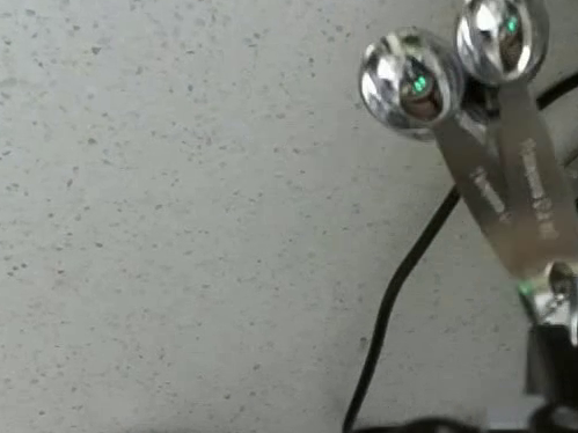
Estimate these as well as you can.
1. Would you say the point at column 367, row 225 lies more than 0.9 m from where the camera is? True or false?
false
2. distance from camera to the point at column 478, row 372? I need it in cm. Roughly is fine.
58 cm
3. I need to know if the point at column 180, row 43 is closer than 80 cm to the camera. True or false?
true
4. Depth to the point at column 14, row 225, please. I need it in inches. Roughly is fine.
17 in
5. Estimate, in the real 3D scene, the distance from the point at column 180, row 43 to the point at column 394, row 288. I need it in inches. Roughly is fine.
7 in
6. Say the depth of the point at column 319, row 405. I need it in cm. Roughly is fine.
56 cm
